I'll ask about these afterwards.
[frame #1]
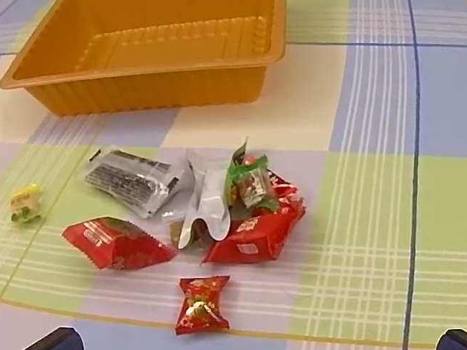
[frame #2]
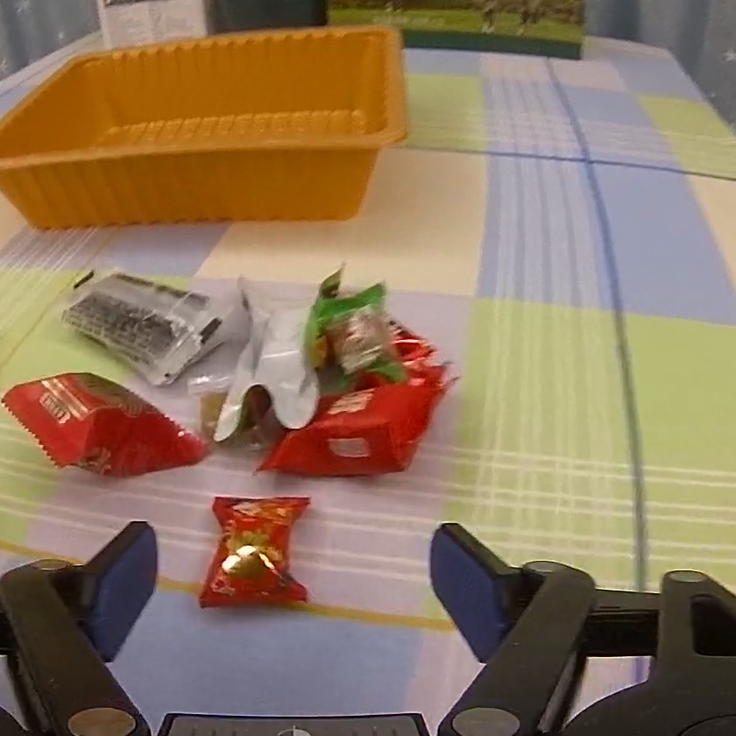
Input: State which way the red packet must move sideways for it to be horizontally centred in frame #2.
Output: Right.
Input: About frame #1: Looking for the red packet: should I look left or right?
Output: Left.
